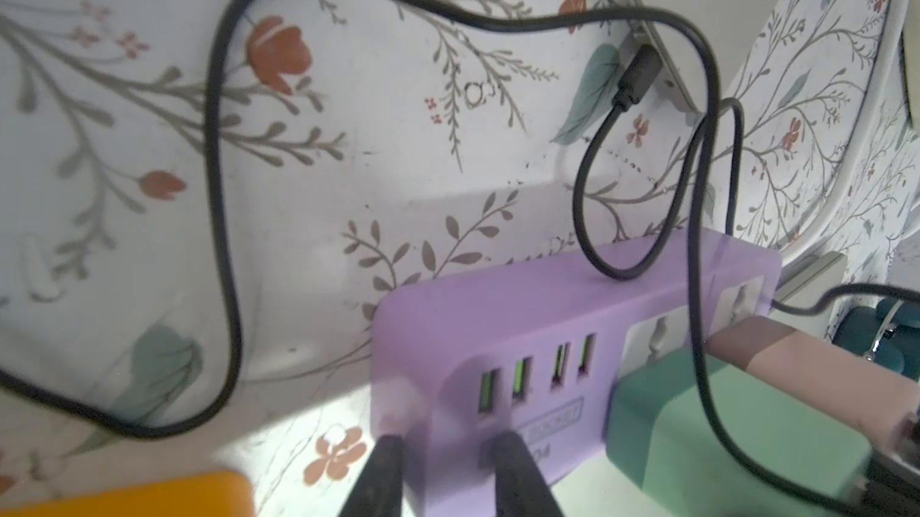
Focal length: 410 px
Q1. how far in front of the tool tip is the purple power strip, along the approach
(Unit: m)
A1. Roughly 0.008 m ahead of the tips.

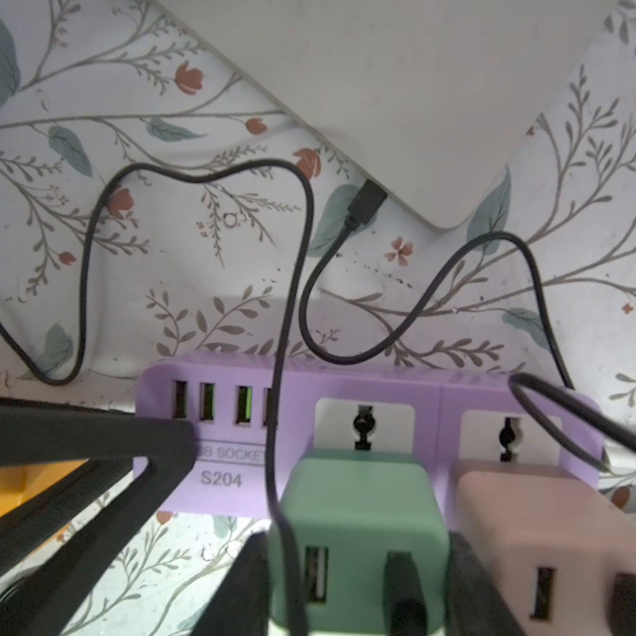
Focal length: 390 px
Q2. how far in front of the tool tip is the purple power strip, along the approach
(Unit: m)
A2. Roughly 0.035 m ahead of the tips.

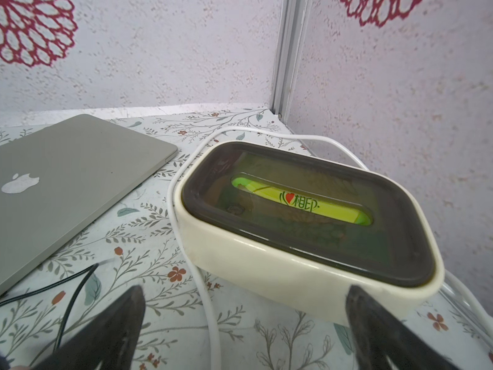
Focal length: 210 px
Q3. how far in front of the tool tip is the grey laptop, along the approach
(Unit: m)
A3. Roughly 0.106 m ahead of the tips.

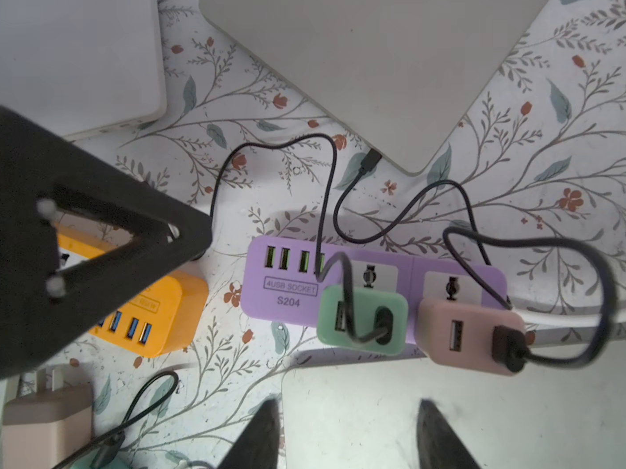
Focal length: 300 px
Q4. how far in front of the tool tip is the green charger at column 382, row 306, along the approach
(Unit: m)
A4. Roughly 0.044 m ahead of the tips.

